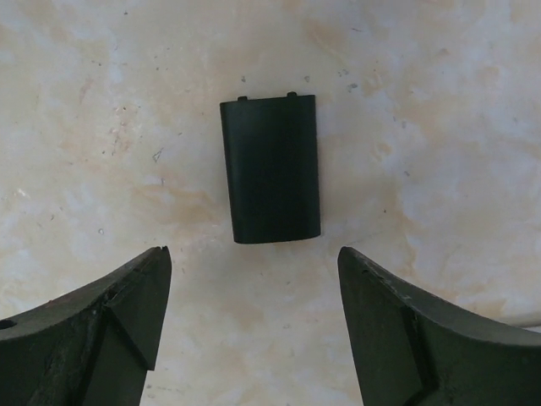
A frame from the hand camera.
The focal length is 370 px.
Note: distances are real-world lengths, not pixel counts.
Please estimate how far the spot at pixel <383, 241> lies from the spot at pixel <88, 340>. Use a full sentence.
Answer:
The direct distance between the spot at pixel <383, 241> and the spot at pixel <88, 340> works out to 13.8 cm.
Please determine whether the spot at pixel <88, 340> is closer to the camera than the spot at pixel <122, 194>. Write 1 for yes and 0 for no.
Answer:
1
So is the spot at pixel <323, 222> further from the camera than 30 cm, would you say? Write 1 for yes and 0 for no.
Answer:
0
